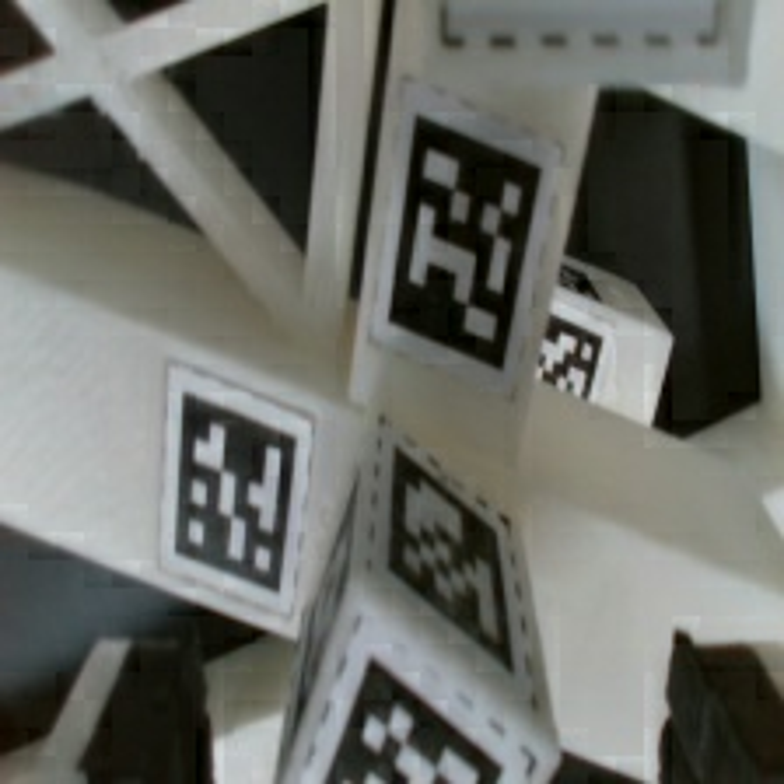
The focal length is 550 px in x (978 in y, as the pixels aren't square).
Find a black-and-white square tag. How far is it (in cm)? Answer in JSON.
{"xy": [239, 460], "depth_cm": 9.8}
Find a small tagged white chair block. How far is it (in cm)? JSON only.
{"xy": [421, 656], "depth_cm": 6.9}
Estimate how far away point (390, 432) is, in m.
0.09
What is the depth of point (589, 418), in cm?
11.6
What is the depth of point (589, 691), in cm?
10.6
